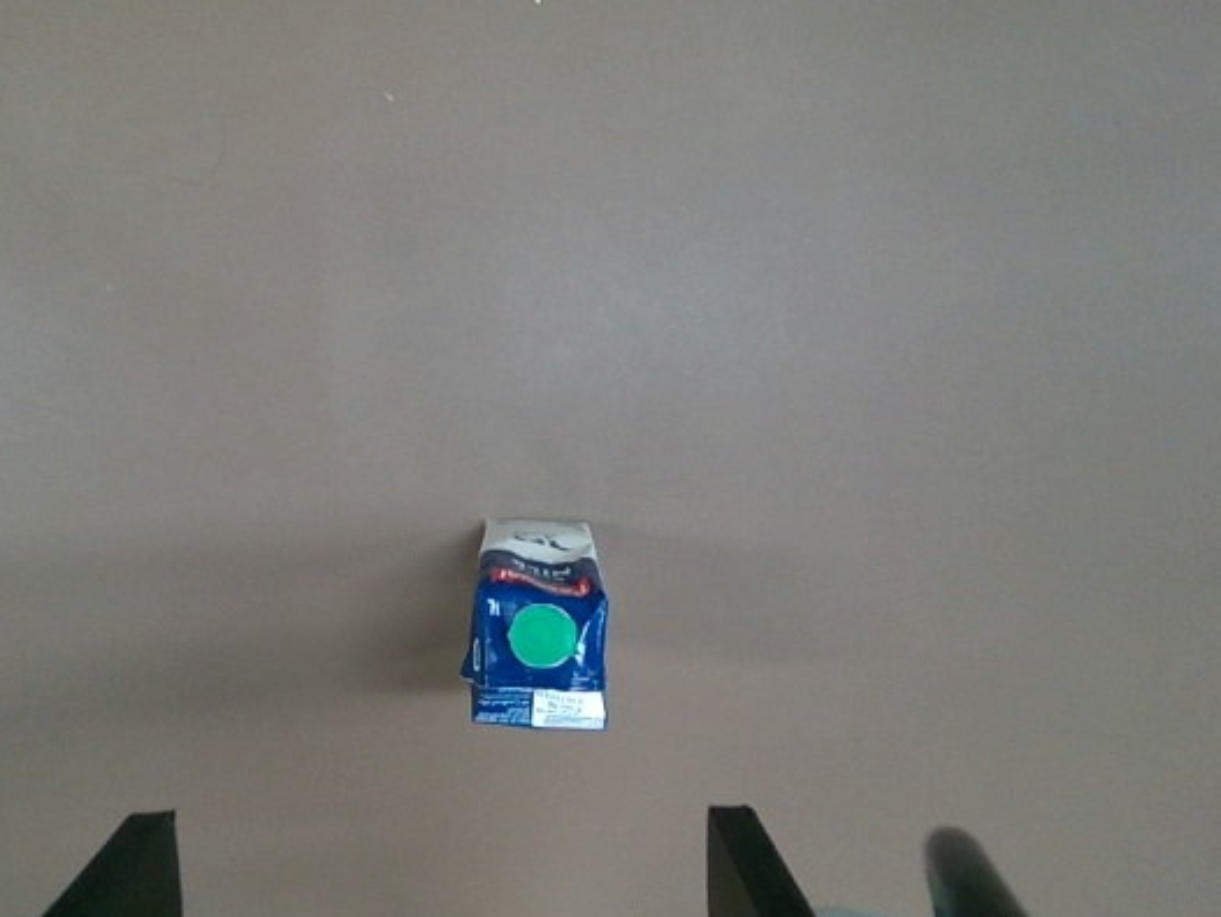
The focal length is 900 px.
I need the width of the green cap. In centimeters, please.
3.4
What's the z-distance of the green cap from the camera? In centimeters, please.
45.4
